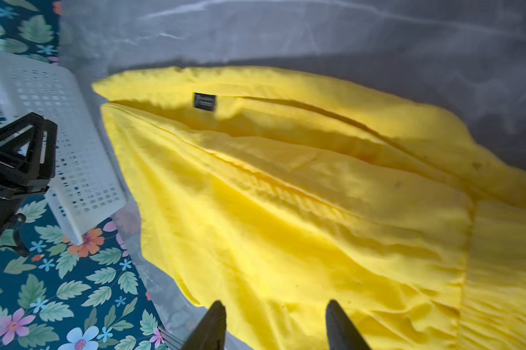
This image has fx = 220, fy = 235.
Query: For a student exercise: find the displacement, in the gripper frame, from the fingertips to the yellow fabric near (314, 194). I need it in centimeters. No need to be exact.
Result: 2 cm right, 3 cm up and 5 cm forward
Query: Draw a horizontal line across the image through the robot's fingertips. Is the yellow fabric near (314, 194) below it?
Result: no
